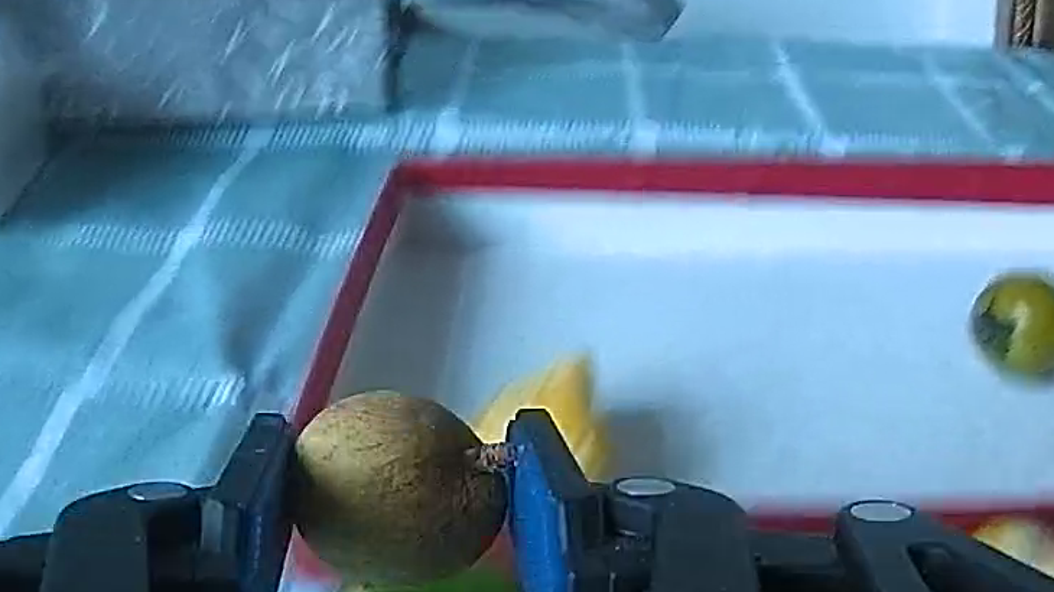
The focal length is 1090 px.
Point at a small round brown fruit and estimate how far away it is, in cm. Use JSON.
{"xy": [399, 498], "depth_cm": 13.0}
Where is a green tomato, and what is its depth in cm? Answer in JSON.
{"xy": [1025, 324], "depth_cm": 28.5}
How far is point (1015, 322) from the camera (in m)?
0.287
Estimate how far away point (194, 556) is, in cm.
10.1
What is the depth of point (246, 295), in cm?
37.4
